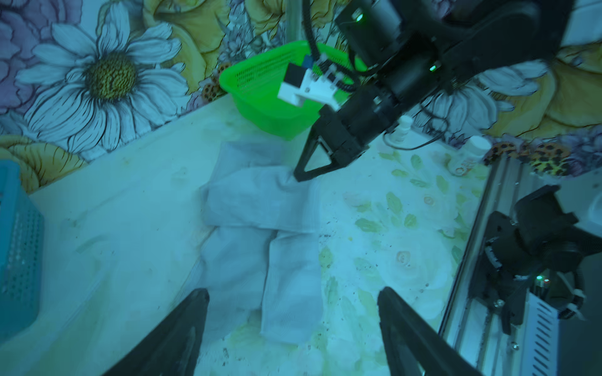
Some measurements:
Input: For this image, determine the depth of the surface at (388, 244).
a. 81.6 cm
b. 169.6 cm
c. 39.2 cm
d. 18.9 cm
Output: c.
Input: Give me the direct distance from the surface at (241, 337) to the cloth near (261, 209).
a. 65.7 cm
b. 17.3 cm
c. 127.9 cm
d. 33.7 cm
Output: b.
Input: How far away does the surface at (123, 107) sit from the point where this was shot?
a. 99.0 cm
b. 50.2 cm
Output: b.
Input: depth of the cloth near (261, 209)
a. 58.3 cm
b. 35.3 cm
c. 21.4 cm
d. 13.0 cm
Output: b.
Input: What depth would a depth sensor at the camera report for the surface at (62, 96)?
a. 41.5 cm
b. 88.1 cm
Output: a.
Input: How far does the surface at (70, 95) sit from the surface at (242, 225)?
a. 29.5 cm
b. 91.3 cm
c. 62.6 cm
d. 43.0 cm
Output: d.
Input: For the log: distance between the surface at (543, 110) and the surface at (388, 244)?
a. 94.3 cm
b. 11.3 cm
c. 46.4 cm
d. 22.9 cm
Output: c.
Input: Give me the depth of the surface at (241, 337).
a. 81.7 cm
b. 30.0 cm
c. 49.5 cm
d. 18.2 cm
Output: b.
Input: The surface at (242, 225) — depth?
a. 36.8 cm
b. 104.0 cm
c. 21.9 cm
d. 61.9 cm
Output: a.
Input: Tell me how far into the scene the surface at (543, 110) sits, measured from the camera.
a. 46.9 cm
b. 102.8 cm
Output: a.
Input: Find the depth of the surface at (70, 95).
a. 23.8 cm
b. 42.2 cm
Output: b.
